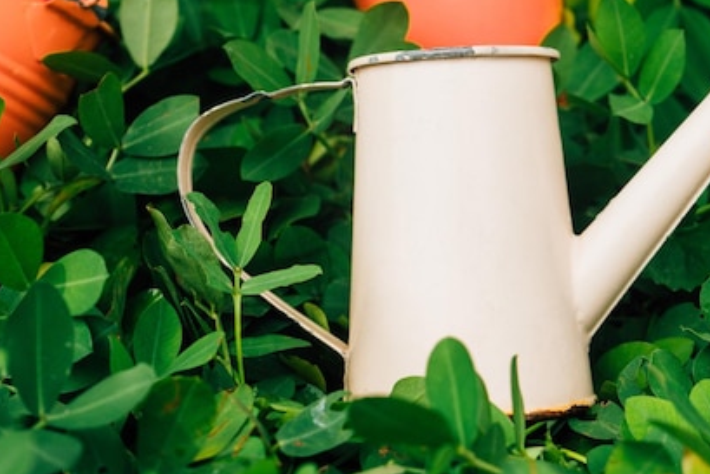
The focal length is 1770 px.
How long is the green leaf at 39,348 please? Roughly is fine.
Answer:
33 mm
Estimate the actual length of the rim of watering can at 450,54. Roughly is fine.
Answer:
59 mm
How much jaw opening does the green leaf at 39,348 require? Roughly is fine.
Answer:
17 mm
